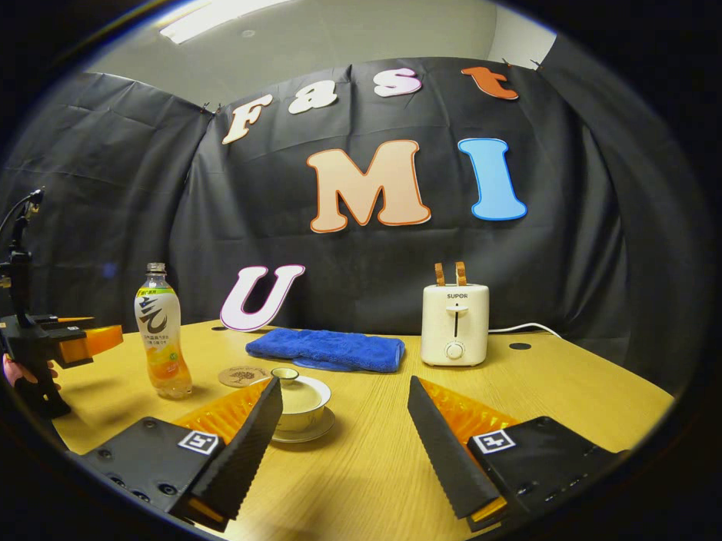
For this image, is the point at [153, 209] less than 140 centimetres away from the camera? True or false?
true
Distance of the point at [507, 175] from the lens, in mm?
590 millimetres
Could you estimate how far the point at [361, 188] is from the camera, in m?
0.760 metres
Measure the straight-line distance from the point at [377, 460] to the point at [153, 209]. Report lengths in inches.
50.7 inches
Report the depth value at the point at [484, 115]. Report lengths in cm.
62.3 centimetres
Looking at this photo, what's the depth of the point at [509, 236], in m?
0.597 metres
